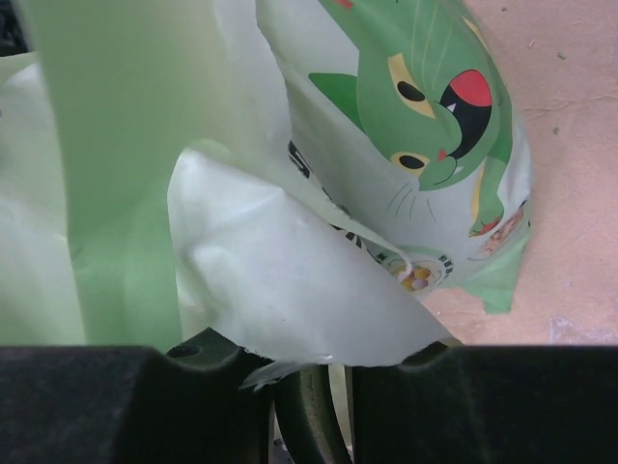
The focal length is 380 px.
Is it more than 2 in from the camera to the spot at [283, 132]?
Yes.
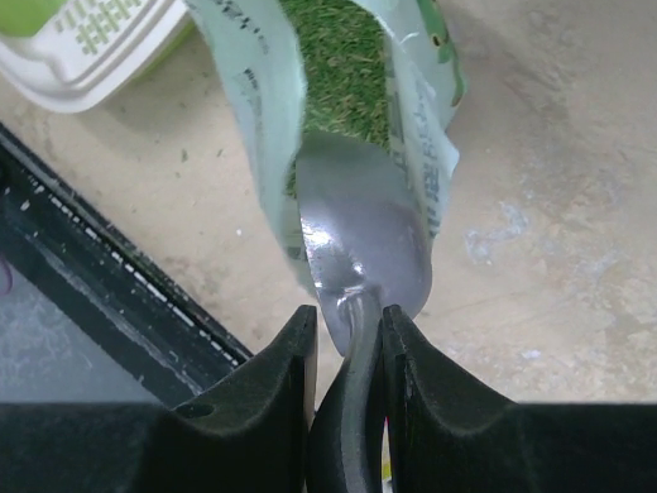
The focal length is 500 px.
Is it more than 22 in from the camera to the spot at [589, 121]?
No.
